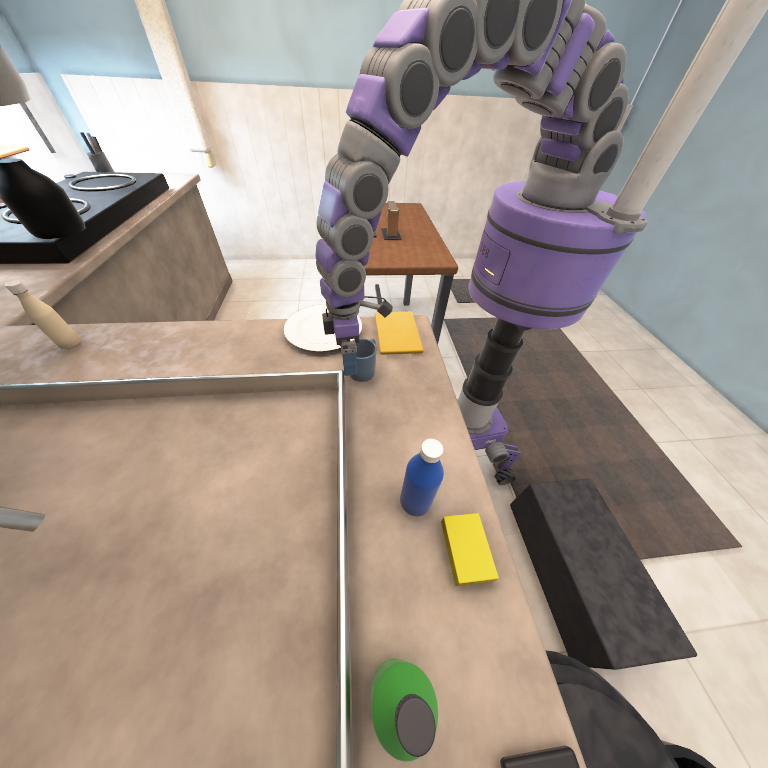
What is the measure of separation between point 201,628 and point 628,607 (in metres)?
1.317

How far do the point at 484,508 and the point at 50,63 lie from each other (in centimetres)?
392.1

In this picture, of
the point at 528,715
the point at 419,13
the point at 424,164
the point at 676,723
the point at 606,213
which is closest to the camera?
the point at 419,13

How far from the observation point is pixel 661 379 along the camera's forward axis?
2.162 m

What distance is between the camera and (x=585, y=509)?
4.023 feet

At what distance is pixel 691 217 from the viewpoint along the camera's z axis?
2.211 meters

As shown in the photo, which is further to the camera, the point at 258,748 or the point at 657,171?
the point at 657,171

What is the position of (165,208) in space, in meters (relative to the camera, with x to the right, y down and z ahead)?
(-1.359, -1.092, 1.804)

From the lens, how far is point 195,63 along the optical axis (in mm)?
2141

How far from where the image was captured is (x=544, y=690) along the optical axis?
43.2 cm

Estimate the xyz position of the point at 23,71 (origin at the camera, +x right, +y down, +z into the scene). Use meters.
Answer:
(-2.500, -2.167, 2.011)

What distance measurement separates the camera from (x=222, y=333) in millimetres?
958

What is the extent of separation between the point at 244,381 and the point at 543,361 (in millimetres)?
2163

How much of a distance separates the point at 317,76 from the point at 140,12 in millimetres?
1104

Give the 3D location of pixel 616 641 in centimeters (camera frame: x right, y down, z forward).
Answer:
(75.5, 83.6, 94.2)

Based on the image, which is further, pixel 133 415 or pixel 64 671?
pixel 133 415

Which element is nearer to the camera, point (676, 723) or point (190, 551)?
point (190, 551)

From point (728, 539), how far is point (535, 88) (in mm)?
2101

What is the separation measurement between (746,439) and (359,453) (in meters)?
2.609

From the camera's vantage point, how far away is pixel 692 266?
2.220m

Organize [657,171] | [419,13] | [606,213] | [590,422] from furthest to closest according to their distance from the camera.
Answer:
1. [590,422]
2. [606,213]
3. [657,171]
4. [419,13]

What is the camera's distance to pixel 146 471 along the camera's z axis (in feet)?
2.075

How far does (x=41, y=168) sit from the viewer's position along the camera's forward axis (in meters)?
2.075
